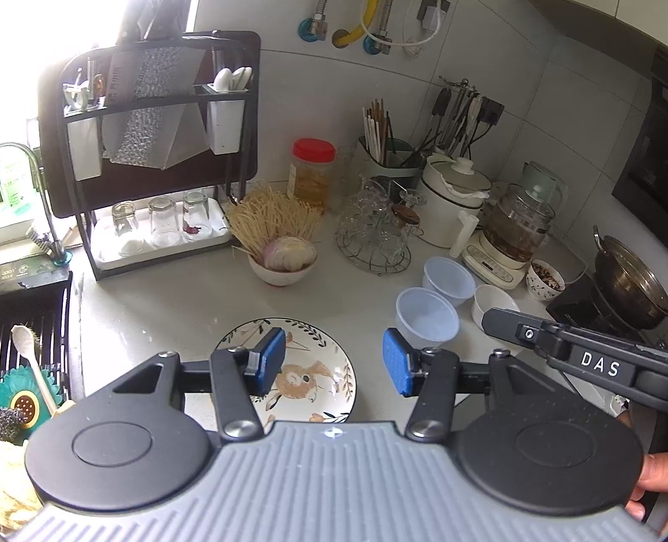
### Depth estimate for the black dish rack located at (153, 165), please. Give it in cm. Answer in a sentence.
In camera coordinates, the black dish rack located at (153, 165) has a depth of 40.7 cm.

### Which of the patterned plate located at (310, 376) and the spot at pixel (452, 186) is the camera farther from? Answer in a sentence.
Looking at the patterned plate located at (310, 376) and the spot at pixel (452, 186), the one further back is the spot at pixel (452, 186).

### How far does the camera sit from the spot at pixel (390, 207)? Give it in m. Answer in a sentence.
Along the camera's viewing axis, the spot at pixel (390, 207) is 0.571 m out.

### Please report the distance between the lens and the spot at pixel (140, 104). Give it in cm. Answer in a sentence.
From the viewpoint of this photo, the spot at pixel (140, 104) is 32.2 cm away.

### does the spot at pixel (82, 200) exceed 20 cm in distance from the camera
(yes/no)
Yes.

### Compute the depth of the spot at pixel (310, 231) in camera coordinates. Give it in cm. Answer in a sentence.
The camera is separated from the spot at pixel (310, 231) by 54.0 cm.

